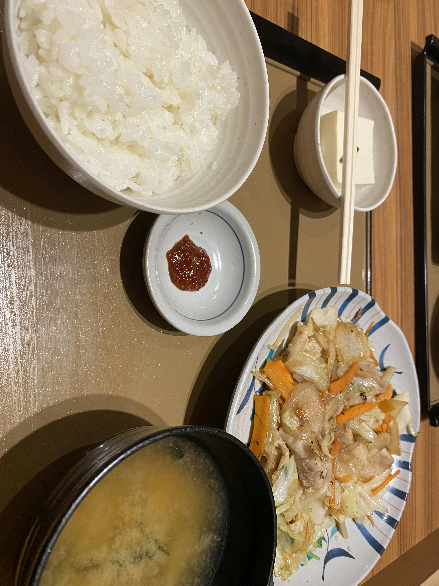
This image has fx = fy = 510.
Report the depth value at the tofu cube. 339mm.
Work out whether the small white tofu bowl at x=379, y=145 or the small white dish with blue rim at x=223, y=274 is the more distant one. The small white tofu bowl.
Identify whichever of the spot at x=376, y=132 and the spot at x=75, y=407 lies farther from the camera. The spot at x=376, y=132.
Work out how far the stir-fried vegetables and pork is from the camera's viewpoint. 338mm.
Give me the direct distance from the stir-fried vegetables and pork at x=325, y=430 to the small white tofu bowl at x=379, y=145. 209mm.
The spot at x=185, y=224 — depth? 310mm.
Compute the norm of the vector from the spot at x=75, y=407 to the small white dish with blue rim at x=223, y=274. 118mm.
